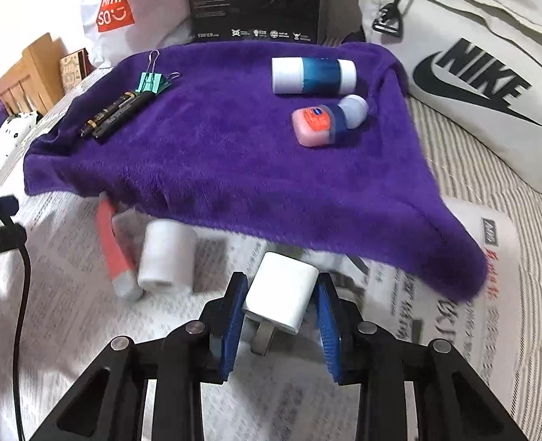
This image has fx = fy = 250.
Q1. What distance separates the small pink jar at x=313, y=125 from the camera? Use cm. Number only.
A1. 16.3

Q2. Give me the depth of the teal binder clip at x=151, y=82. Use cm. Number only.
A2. 23.0

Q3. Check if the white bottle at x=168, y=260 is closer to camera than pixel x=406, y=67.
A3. Yes

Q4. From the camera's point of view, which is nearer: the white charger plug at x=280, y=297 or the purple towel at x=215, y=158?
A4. white charger plug

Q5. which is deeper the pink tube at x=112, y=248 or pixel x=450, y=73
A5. pixel x=450, y=73

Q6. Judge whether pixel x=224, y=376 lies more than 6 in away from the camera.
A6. No

